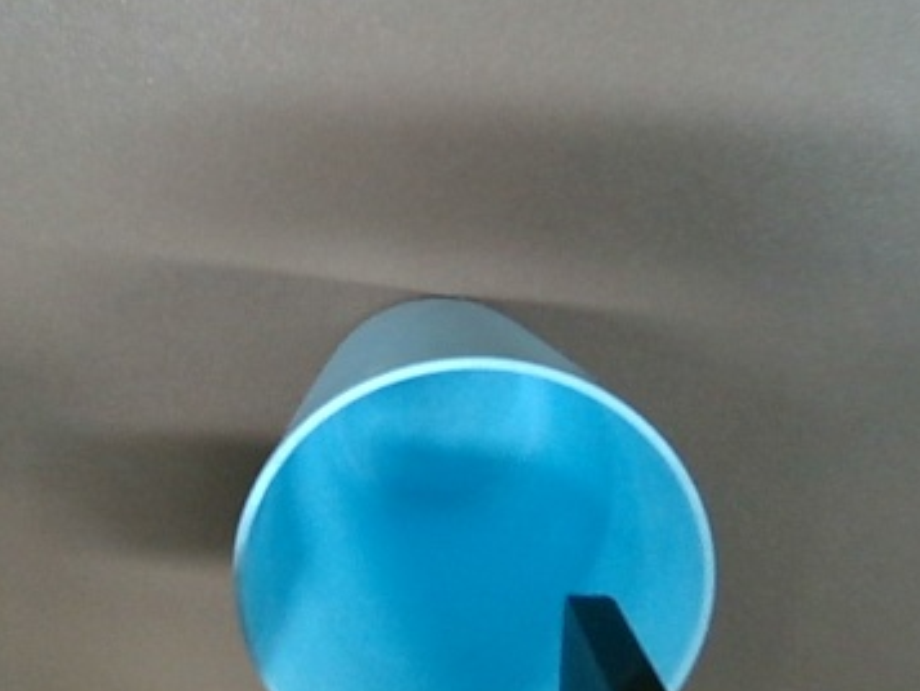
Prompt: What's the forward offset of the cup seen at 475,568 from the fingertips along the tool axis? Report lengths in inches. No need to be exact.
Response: 2 in

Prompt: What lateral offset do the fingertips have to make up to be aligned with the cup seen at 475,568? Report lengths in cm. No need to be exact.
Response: right: 4 cm

